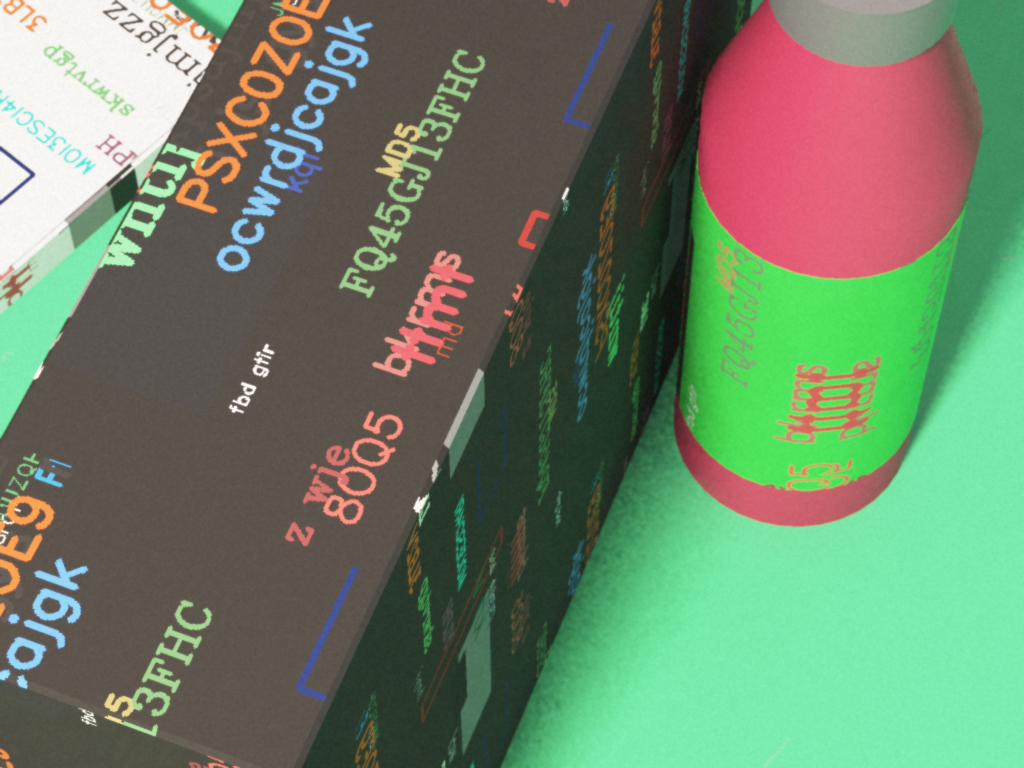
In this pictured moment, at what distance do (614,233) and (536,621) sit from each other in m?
0.086

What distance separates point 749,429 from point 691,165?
0.167 ft

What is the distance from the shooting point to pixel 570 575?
0.533 meters

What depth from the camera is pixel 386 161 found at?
0.414m

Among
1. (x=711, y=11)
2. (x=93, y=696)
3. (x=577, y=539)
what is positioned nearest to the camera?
(x=93, y=696)

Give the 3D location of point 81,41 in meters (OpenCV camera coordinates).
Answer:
(-0.091, -0.073, 0.601)

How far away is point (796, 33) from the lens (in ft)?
1.444

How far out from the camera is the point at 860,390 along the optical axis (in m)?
0.510

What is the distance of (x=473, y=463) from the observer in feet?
1.346

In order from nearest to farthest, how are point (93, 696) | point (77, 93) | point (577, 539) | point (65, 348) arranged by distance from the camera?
point (93, 696) < point (65, 348) < point (577, 539) < point (77, 93)

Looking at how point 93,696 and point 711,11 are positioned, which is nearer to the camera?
point 93,696

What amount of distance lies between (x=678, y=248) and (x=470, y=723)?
0.105 m

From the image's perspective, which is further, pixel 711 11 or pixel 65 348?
pixel 711 11

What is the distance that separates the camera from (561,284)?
1.413 feet

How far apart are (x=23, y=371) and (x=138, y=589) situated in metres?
0.202

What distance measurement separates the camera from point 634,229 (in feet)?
1.567

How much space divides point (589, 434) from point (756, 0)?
15.5cm

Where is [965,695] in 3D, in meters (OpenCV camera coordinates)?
(0.086, 0.059, 0.535)

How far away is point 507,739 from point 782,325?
0.095 m

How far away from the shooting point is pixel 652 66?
445 mm

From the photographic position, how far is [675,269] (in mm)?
536

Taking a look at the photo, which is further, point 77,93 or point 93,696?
point 77,93

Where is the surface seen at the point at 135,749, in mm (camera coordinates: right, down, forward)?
(-50, 49, 376)
